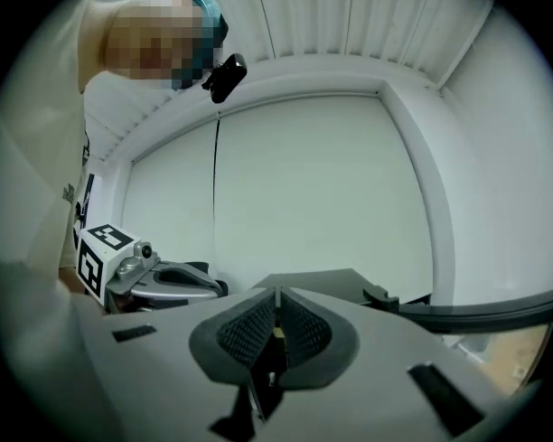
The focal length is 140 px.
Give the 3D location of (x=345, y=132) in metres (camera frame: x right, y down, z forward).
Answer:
(0.609, -0.784, 1.009)

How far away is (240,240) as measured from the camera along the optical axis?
1008 millimetres

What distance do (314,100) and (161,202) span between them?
1.98 m

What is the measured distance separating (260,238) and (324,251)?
1.520 ft

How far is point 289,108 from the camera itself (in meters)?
1.15

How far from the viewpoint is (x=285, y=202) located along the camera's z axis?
0.99 meters

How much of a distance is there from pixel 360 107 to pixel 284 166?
3.568 feet

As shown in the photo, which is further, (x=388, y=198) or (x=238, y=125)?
(x=238, y=125)

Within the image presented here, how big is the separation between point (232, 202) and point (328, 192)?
0.74 metres

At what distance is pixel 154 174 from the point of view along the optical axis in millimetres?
1352

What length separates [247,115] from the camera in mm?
1217

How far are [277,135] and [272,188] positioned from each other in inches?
20.74

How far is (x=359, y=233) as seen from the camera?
872mm

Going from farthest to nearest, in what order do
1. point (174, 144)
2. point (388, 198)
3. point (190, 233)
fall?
point (174, 144) → point (190, 233) → point (388, 198)

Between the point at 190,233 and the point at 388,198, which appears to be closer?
the point at 388,198

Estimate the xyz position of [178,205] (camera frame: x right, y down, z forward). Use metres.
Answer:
(-0.972, -0.154, 1.184)

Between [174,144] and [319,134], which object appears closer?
[319,134]

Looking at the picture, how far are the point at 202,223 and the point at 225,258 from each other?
0.37 metres

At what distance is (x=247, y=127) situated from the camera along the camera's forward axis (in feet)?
3.88

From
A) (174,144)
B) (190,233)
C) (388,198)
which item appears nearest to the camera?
(388,198)

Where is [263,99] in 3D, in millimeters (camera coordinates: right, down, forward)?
(-143, -1313, 1195)

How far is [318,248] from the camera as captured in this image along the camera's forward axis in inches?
35.59

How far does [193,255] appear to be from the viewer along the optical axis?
41.99 inches
